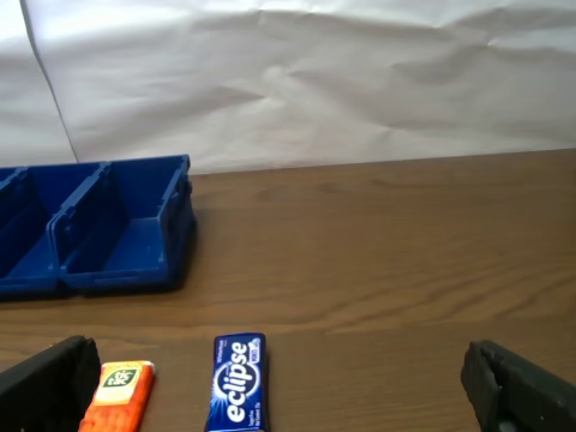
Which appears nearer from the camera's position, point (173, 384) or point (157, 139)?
point (173, 384)

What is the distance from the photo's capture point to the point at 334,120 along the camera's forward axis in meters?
0.586

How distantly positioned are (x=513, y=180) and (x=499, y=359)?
546 millimetres

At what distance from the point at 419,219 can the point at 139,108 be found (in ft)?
1.334

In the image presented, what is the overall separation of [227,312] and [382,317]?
13.6cm

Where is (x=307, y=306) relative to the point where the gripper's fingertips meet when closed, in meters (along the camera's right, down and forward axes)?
(0.018, 0.050, 0.254)

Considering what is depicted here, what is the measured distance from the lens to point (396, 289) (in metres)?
0.367

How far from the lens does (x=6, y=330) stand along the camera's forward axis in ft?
1.127

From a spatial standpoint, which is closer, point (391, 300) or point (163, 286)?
point (391, 300)

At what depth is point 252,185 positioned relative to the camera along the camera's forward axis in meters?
0.577

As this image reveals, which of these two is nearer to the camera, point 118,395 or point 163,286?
point 118,395

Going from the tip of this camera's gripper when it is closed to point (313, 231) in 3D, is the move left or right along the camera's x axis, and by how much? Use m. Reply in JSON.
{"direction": "right", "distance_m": 0.031}

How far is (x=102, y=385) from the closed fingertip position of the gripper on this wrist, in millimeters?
228

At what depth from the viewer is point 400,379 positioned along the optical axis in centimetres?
28.2

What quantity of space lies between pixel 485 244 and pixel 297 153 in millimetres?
300

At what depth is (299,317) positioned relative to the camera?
34.2 cm

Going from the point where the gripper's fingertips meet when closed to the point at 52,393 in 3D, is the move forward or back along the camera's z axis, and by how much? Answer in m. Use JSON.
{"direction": "back", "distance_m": 0.021}

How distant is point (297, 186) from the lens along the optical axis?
1.857 feet

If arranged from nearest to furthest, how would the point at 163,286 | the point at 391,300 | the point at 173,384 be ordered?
1. the point at 173,384
2. the point at 391,300
3. the point at 163,286

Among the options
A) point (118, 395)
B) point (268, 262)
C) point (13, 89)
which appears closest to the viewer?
point (118, 395)

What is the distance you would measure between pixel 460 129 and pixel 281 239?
35.7cm

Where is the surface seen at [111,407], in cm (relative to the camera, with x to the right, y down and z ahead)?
(-11.5, 12.5, 25.2)

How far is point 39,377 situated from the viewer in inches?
2.90

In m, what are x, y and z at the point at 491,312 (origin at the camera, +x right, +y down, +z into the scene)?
(0.174, 0.083, 0.336)

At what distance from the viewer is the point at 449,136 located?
0.616 metres

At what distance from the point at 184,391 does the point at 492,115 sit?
577 millimetres

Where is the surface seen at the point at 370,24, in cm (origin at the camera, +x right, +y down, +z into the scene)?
(10.9, -25.2, 51.9)
